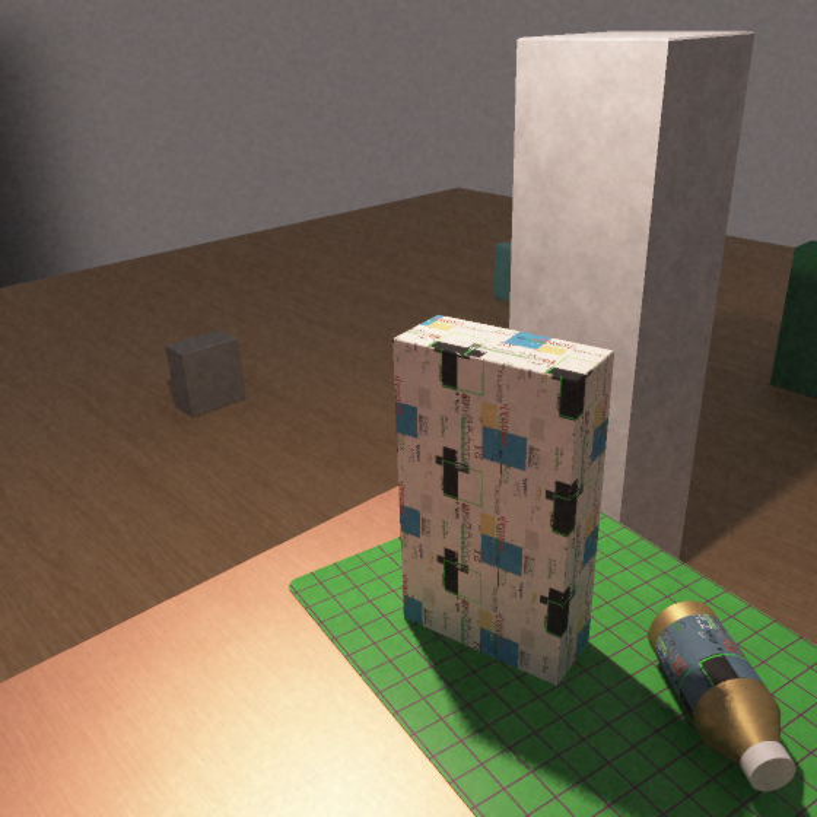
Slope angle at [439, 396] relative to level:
90°
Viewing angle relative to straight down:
64°
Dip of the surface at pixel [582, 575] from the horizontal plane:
90°
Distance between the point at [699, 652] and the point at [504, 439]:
207 mm
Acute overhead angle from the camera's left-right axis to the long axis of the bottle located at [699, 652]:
83°
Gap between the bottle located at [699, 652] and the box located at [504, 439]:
45 mm
